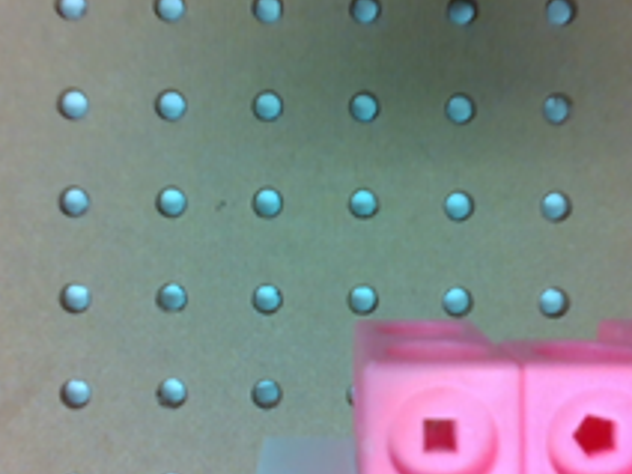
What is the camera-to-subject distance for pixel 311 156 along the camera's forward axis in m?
0.238

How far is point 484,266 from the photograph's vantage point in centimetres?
23.9

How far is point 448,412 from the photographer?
10.8 cm

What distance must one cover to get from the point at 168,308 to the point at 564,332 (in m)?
0.105

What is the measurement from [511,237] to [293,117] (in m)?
0.065

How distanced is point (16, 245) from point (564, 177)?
0.144 metres

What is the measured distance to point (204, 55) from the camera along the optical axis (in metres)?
0.237

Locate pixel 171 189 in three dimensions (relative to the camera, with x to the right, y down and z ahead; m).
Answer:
(-0.038, -0.013, 0.240)

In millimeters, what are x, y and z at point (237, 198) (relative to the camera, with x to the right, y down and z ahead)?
(-21, -10, 239)

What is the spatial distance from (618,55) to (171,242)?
126 millimetres

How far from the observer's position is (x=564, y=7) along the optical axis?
0.236 metres

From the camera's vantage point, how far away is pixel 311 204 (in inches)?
9.41

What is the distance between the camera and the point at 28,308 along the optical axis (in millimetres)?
242

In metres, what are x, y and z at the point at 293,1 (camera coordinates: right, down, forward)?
(-0.006, -0.061, 0.235)

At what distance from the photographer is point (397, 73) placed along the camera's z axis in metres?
0.236

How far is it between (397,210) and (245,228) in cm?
4.0

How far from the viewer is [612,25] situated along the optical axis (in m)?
0.234

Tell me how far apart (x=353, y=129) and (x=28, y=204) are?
0.284 ft
